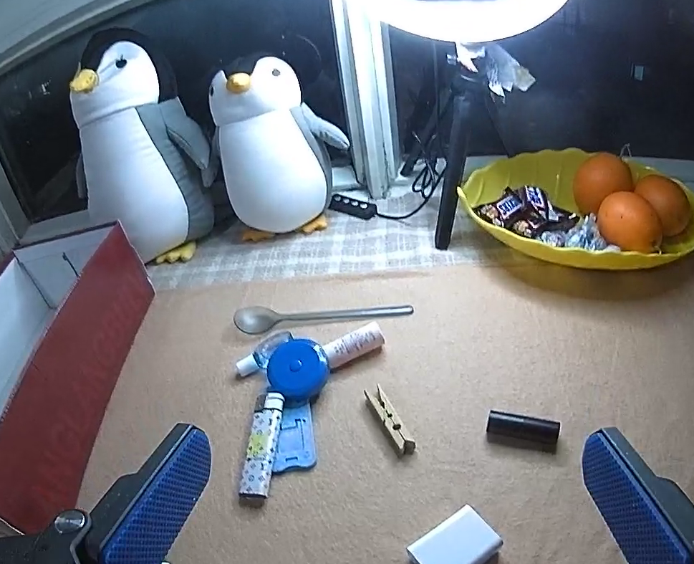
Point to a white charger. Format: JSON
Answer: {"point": [454, 549]}
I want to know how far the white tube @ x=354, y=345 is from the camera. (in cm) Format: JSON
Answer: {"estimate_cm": 35.6}
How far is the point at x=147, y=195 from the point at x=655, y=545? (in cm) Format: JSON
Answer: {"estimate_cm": 53.4}
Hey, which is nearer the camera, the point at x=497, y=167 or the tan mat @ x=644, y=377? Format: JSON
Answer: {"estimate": "tan mat @ x=644, y=377"}
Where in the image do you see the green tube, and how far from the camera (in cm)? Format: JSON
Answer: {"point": null, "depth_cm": null}
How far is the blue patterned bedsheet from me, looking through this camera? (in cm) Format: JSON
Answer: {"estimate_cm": null}
